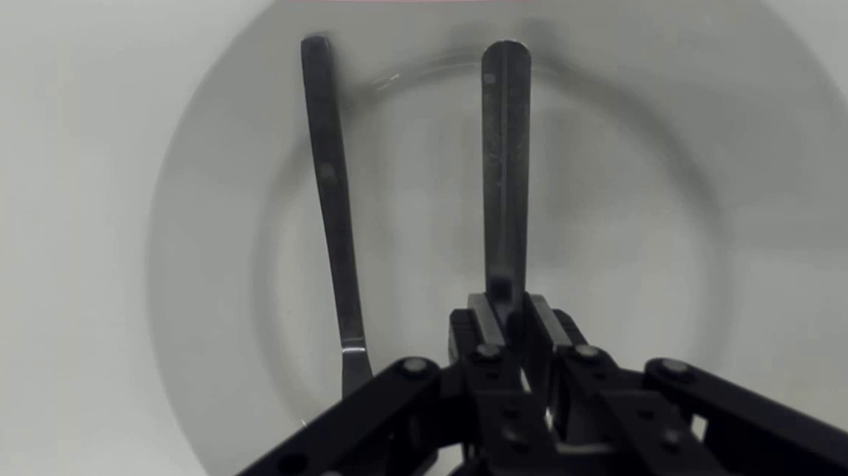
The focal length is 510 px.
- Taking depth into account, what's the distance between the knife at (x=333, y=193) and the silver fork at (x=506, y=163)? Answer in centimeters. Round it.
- Approx. 6 cm
